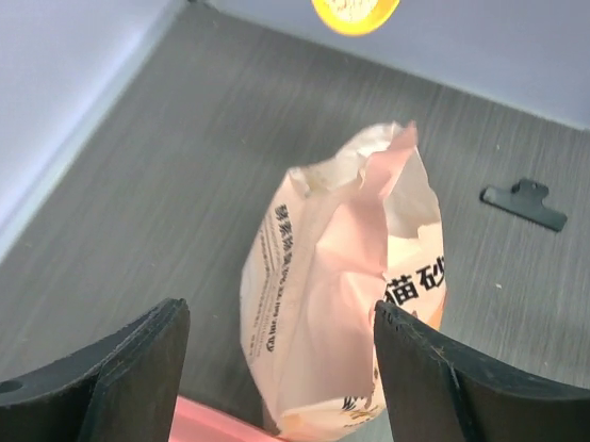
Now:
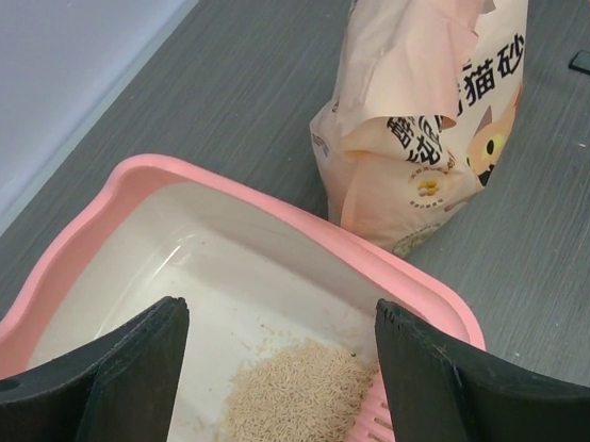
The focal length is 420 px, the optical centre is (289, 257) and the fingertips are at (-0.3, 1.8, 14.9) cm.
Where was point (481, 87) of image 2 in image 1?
[401, 296]
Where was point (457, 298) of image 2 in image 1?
out of view
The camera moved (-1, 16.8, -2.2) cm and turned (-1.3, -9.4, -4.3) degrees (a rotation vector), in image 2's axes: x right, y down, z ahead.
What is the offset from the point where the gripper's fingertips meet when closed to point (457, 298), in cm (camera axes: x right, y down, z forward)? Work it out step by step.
Same point in image 1: out of view, so can't triangulate
Estimated depth ~ 33.6 cm
Right of the camera = (x - centre x) * depth / focal length = (457 - 289) * 33.6 / 420 = 13.4 cm
Down from the camera = (y - centre y) * depth / focal length = (298 - 257) * 33.6 / 420 = 3.3 cm
Offset = (right, down, depth) - fingertips = (13.4, 3.3, 33.6) - (-0.3, 1.8, 14.9) = (13.7, 1.5, 18.7) cm
Would closing now pinch that exact spot? no
